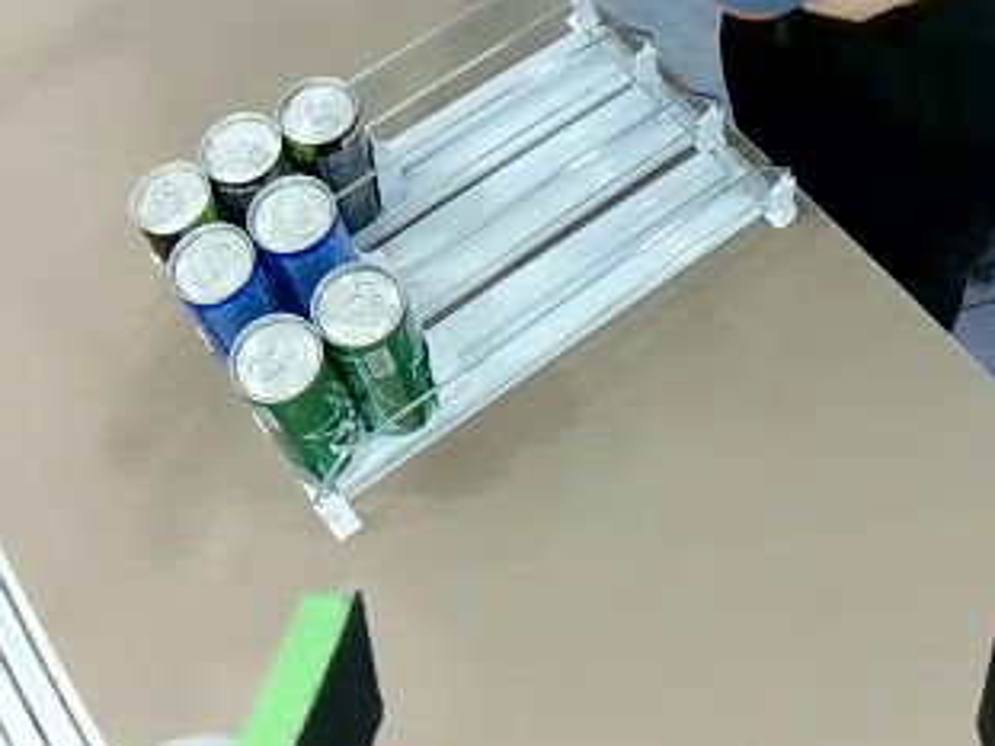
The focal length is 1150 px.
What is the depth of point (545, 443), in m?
0.716
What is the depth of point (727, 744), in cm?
63.0
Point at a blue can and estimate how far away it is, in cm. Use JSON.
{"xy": [209, 270], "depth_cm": 61.0}
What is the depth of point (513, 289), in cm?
76.2
